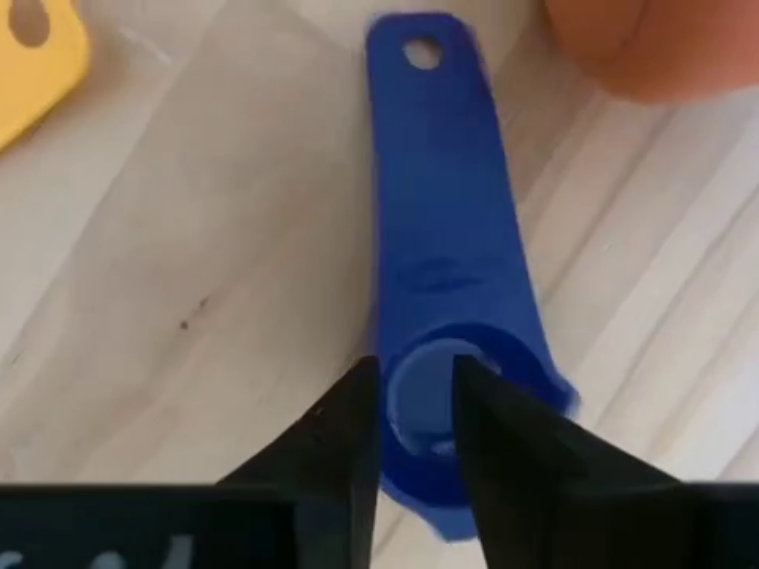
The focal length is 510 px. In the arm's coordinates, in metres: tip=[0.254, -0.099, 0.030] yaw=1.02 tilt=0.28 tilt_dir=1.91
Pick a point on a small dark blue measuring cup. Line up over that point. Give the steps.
Small dark blue measuring cup: pixel (440, 220)
Going straight down, the gripper lands at: (399, 350)
Error right in the image: about 0.011 m
Error up in the image: about 0.032 m
Image right, in the arm's axes = (cos(yaw), sin(yaw)) = (cos(1.02), sin(1.02)) = (0.523, 0.852)
Image up, in the arm's axes = (-sin(yaw), cos(yaw)) = (-0.852, 0.523)
Move = error right * image right + error up * image up = 0.011 * (0.523, 0.852) + 0.032 * (-0.852, 0.523) = (-0.022, 0.026) m
Goal = tip + move = (0.254, -0.099) + (-0.022, 0.026) = (0.232, -0.073) m
Length of the move = sqrt((-0.022)^2 + 0.026^2) = 0.034 m
Lined up to begin with (within 0.02 m)? 0.034 >= 0.02, so no
